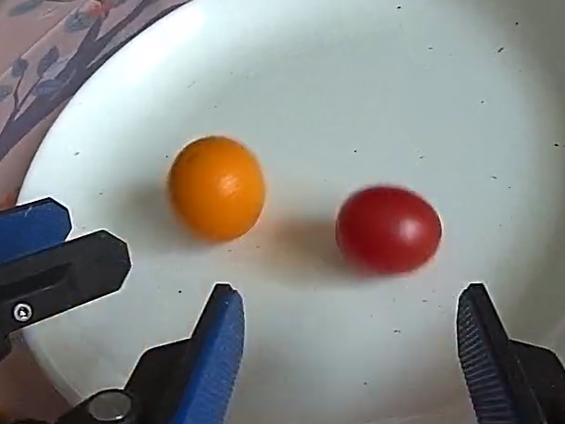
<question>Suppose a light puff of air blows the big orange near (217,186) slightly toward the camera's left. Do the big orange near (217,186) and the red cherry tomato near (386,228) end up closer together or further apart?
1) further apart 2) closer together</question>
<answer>1</answer>
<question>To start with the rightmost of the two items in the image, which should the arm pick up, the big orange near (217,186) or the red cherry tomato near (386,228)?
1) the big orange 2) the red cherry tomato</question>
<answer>2</answer>
